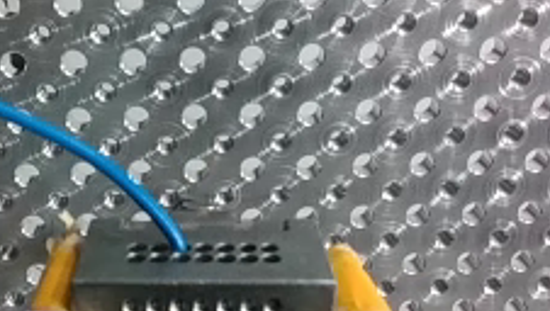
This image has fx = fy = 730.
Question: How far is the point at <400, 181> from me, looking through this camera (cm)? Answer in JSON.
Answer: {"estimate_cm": 26.9}

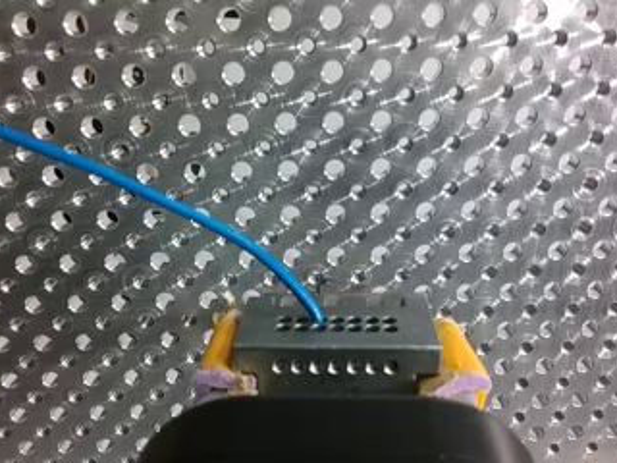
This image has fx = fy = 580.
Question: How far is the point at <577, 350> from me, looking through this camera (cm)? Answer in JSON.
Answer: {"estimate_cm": 27.7}

